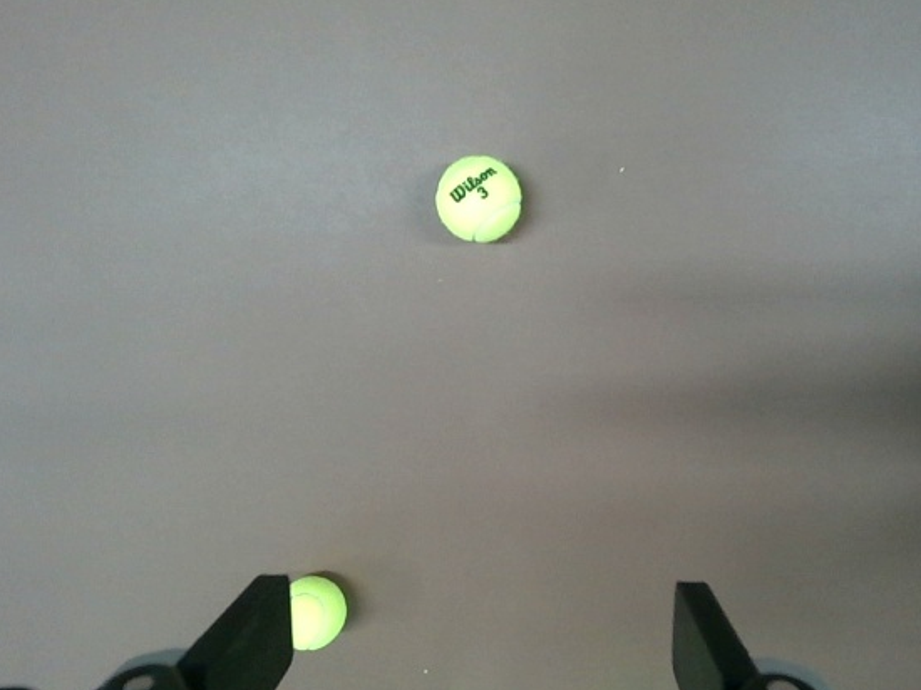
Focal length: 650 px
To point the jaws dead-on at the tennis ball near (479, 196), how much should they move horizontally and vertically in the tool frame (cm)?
left: 2.5, up: 16.7
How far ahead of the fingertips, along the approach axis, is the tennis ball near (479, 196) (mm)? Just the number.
351
